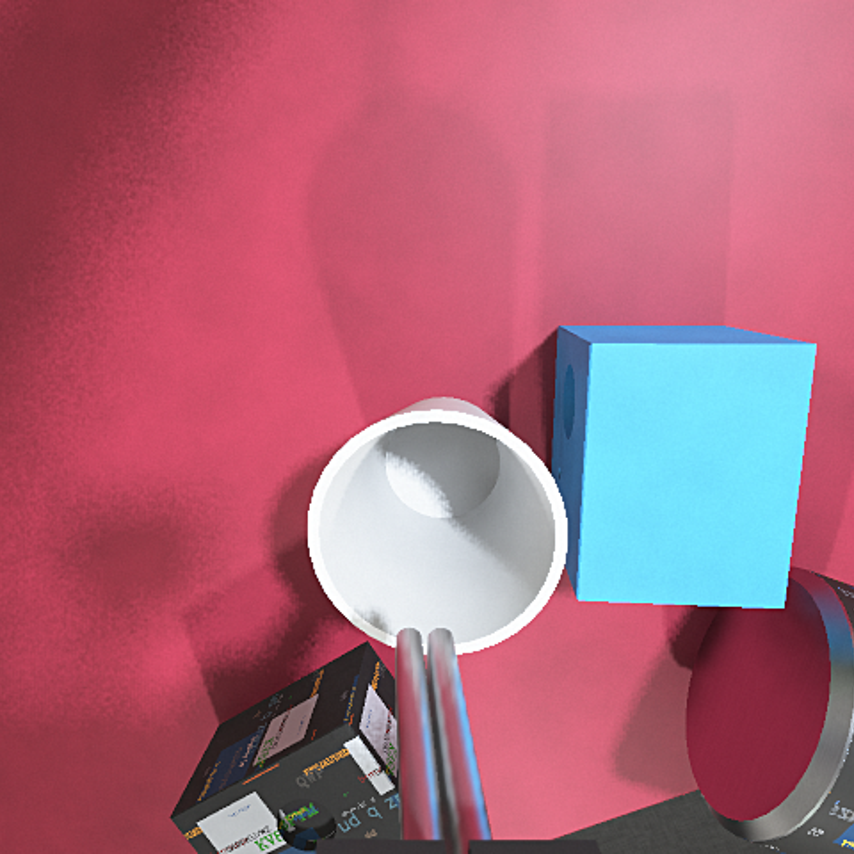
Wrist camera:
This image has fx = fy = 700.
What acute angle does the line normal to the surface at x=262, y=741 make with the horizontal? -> ~0°
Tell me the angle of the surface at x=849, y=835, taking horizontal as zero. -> ~16°
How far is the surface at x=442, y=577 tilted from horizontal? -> ~82°
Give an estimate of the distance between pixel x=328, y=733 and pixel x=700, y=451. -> ~15 cm
